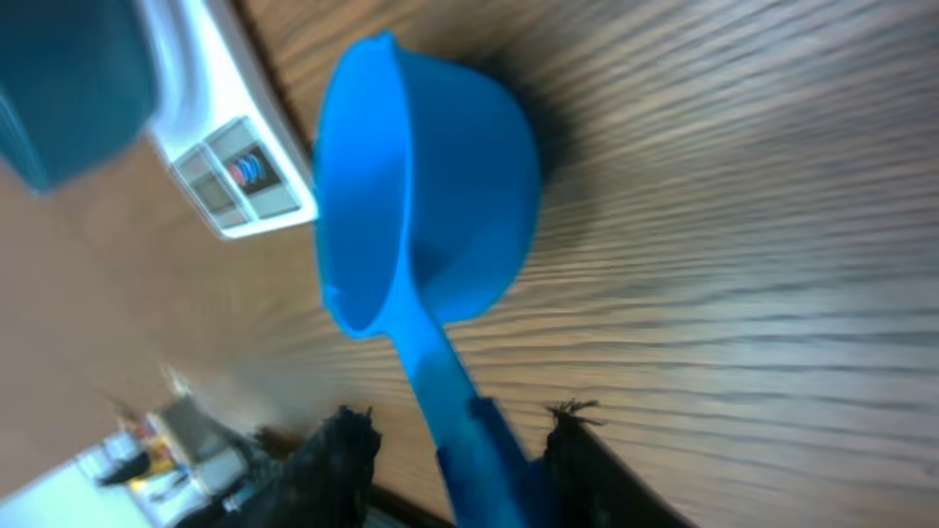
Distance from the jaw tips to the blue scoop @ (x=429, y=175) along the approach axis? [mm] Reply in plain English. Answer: 35 millimeters along the approach axis.
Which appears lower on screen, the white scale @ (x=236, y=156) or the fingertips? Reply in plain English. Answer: The fingertips are lower in the image.
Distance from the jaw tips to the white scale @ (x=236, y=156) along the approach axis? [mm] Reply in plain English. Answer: 193 millimeters along the approach axis.
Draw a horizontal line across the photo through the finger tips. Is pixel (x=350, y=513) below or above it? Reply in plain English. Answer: In the photo, pixel (x=350, y=513) is below the finger tips.
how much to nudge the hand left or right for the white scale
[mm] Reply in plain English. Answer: That's 129 millimeters left.
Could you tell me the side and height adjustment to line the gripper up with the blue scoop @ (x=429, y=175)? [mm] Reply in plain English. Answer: Adjust 8 millimeters left and 44 millimeters up.
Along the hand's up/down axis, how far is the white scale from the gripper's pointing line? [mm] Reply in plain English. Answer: 15 millimeters up in the tool frame.
